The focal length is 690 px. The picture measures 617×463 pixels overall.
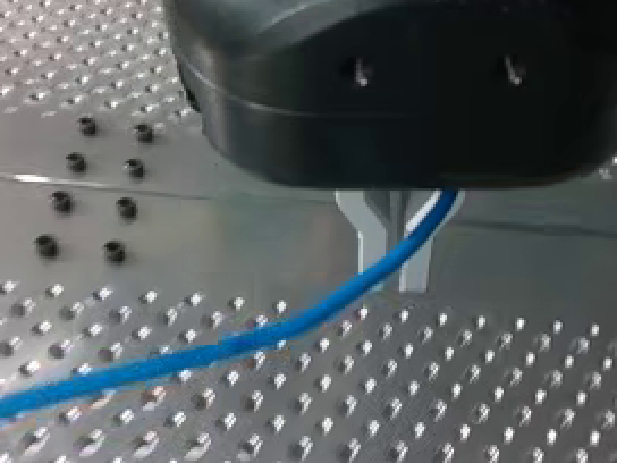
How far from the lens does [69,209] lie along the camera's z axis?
348mm

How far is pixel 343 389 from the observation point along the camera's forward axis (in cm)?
29.8

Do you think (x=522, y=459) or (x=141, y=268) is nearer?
(x=522, y=459)

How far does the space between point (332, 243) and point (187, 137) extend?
0.110 metres

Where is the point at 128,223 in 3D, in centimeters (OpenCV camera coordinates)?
(-8.9, -0.4, 34.8)

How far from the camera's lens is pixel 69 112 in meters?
0.399

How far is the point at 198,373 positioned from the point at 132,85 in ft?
0.682

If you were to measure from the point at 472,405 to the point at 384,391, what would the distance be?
40 millimetres

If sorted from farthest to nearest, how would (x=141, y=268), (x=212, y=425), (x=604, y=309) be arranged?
(x=604, y=309)
(x=141, y=268)
(x=212, y=425)

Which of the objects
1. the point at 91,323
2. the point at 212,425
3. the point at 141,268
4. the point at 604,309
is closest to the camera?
the point at 212,425

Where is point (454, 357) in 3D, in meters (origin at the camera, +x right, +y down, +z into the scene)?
(0.068, 0.059, 0.318)

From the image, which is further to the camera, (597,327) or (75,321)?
(597,327)

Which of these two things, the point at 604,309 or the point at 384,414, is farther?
the point at 604,309

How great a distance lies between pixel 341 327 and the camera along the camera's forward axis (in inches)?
12.61

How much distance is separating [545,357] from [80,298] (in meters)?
0.218

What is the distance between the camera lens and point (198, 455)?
0.269 metres

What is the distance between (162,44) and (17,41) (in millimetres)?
87

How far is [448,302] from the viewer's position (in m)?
0.341

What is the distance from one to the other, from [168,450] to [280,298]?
89mm

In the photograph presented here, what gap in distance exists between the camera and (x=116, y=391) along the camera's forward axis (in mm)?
283

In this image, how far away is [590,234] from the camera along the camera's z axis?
392 mm

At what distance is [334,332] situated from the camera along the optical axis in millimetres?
319

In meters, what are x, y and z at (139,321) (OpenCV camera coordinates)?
(-0.074, 0.040, 0.308)
